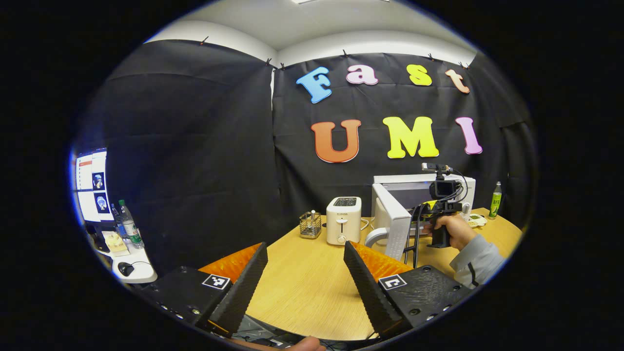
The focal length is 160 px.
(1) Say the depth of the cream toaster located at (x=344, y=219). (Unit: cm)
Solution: 49
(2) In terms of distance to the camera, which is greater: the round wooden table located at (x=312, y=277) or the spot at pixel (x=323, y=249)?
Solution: spot at pixel (x=323, y=249)
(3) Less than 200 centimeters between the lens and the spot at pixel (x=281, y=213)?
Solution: Yep.
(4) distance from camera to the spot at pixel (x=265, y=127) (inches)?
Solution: 36
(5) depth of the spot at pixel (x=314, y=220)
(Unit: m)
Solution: 0.59
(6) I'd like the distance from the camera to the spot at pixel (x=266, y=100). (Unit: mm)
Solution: 912
